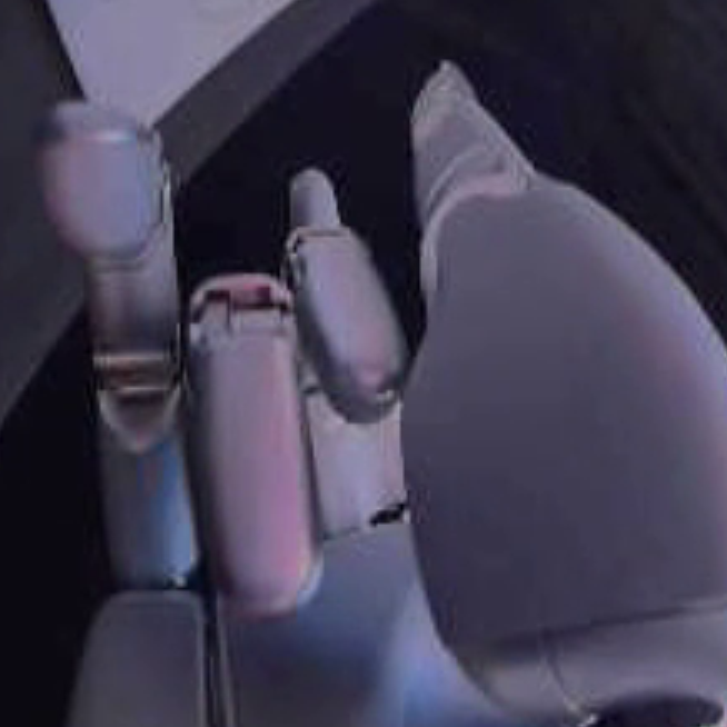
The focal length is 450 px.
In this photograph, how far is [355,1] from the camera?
31.3 cm

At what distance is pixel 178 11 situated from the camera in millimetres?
168

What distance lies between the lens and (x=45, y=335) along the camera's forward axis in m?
0.237

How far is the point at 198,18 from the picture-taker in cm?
18.2

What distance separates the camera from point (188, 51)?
0.193 m
